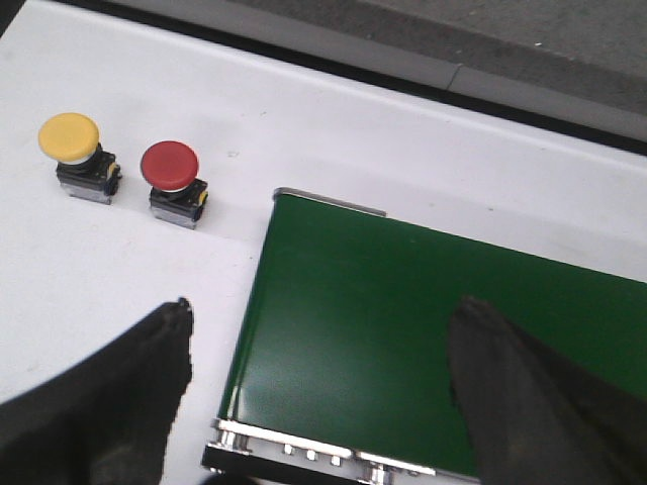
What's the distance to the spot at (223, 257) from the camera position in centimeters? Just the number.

39.2

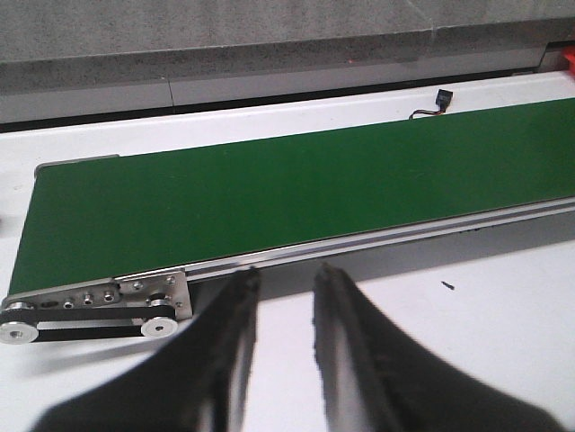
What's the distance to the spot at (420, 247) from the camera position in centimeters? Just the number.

45.5

